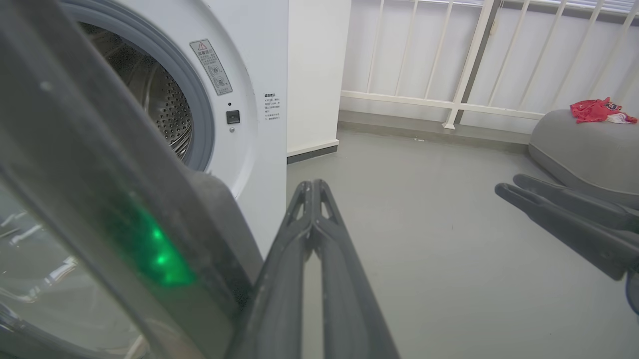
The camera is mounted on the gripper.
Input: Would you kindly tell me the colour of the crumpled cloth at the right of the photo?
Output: The crumpled cloth is mostly red.
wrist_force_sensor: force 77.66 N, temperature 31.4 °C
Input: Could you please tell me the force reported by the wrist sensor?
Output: 77.66 N
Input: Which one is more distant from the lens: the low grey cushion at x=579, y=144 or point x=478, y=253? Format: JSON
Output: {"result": "low grey cushion at x=579, y=144"}
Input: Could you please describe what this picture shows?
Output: A close view from a robot shows dark gripper fingers beside an open white front-loading washing machine, with a grey floor, a white railing and a red cloth on a rounded grey object.
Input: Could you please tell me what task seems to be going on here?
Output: A robot seems to be doing laundry at an open front-loading machine.
